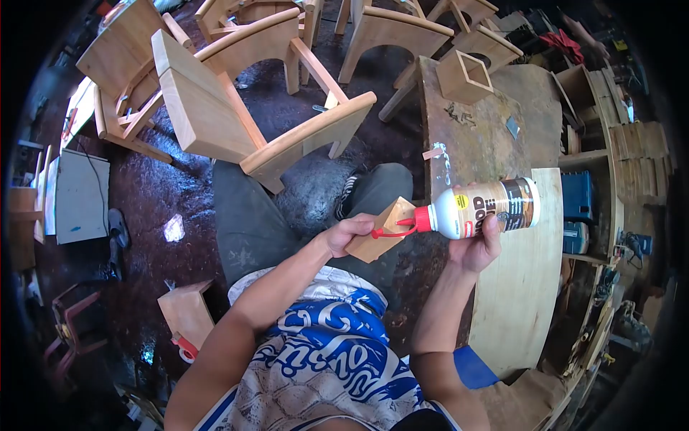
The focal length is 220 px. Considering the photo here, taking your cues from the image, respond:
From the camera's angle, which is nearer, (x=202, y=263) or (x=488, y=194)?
(x=488, y=194)

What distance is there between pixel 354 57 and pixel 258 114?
1.930 feet

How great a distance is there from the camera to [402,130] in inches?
45.37

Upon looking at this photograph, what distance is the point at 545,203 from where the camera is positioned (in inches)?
37.70

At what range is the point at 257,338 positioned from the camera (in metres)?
0.363

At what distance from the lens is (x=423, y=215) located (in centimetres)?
28.7

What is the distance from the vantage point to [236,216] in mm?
460

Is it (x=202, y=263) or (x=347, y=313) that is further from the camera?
(x=202, y=263)

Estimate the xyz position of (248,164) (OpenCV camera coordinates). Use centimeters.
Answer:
(-22.1, -13.8, 44.5)

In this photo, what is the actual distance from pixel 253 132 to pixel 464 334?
1758 millimetres

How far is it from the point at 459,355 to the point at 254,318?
1.589 meters

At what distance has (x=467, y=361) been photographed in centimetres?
116.4

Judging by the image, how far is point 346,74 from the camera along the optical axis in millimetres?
974

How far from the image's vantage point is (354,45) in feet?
2.325

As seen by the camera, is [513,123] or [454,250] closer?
[454,250]

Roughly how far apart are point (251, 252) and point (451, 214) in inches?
16.05

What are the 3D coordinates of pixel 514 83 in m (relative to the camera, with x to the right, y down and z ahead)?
(1.237, -1.050, 1.010)

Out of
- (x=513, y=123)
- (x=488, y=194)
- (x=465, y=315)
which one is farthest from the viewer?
(x=465, y=315)

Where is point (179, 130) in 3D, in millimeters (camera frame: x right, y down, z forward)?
(-258, -147, 243)

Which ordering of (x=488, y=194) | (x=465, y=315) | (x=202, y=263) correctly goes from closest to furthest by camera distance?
(x=488, y=194), (x=202, y=263), (x=465, y=315)

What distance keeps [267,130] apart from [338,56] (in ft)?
2.127

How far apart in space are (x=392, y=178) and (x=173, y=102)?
0.508m

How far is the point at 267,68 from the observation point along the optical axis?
96.7 centimetres
